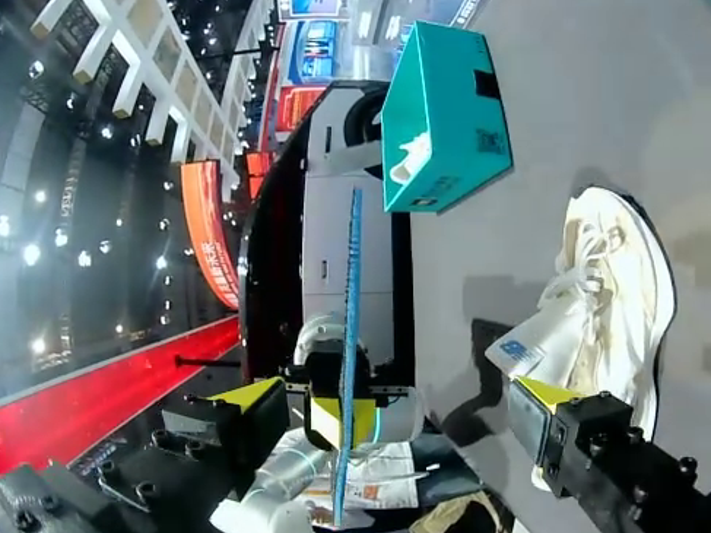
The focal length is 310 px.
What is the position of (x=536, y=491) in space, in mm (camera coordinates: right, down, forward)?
(268, 356, 326)

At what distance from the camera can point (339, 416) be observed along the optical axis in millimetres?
186

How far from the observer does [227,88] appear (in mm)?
6141

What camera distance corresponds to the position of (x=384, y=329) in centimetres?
272.2

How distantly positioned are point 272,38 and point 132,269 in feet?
20.835

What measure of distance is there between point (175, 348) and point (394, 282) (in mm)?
5238

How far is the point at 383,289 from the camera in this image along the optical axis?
108.15 inches

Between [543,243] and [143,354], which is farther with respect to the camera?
[143,354]

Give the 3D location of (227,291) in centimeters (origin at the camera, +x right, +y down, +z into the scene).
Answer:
(-256.6, 47.4, 578.2)

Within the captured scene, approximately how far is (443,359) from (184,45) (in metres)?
7.580

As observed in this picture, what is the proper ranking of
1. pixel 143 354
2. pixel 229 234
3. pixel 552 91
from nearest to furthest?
1. pixel 552 91
2. pixel 143 354
3. pixel 229 234

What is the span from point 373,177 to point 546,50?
8.510 ft

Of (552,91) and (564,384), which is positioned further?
(552,91)

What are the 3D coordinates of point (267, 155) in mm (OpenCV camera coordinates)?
(-1931, -2361, 6196)

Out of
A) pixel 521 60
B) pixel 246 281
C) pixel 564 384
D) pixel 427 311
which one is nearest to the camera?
pixel 564 384

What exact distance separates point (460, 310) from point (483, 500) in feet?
4.789

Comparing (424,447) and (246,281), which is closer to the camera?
(424,447)

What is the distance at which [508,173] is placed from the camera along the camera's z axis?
436 millimetres

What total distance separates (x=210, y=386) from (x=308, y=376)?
688.8cm

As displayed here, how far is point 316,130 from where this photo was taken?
276.1cm

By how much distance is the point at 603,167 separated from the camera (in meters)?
0.241

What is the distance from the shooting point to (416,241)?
0.979 m

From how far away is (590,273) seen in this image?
0.198 meters
